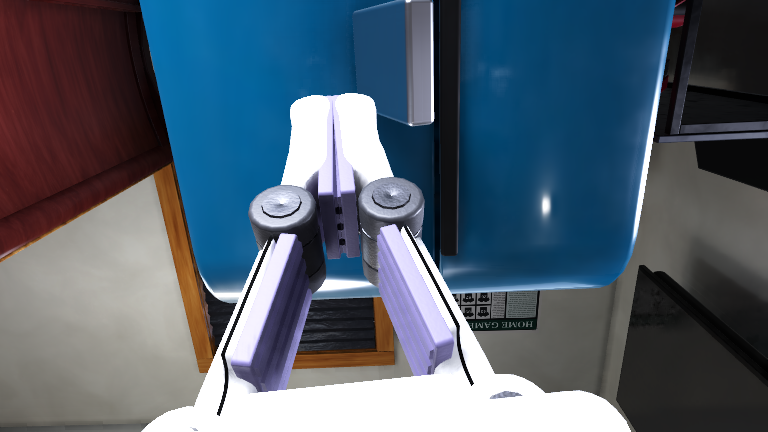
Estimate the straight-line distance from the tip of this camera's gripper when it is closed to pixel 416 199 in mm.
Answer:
42

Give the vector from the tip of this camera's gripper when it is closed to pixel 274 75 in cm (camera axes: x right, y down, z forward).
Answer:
(-3.6, -4.6, 7.4)

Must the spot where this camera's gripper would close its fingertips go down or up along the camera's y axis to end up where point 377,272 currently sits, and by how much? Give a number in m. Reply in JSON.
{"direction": "down", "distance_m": 0.032}

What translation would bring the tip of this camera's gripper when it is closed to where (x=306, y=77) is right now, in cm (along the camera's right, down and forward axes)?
(-2.2, -4.6, 7.5)

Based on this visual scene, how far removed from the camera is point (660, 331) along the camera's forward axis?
5.293 feet

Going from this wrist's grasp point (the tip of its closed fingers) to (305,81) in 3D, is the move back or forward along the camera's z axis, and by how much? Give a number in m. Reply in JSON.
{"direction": "forward", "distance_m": 0.075}

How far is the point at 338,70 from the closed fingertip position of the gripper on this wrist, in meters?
0.089

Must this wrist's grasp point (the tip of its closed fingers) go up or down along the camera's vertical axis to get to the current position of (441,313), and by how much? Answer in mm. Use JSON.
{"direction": "down", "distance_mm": 35}

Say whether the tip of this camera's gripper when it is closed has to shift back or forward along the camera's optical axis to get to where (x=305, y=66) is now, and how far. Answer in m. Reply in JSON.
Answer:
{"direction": "forward", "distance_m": 0.073}

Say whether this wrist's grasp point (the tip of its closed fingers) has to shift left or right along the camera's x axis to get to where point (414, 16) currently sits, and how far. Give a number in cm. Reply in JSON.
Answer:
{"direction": "right", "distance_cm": 2.3}

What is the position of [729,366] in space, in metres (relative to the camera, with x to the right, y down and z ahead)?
(0.968, 0.422, 1.279)

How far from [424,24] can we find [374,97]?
4.3 centimetres

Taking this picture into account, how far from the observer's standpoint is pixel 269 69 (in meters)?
0.208

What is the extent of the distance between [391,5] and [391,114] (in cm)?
3.6

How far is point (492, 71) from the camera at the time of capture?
0.209m

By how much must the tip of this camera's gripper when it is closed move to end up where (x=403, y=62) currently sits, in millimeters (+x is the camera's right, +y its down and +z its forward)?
(20, -32, 14)

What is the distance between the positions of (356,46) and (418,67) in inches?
2.18

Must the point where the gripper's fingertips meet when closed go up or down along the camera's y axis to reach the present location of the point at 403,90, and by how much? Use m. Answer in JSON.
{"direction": "up", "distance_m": 0.024}

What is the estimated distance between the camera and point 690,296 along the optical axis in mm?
1521

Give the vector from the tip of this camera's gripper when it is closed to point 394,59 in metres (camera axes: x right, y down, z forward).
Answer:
(0.017, -0.035, 0.021)
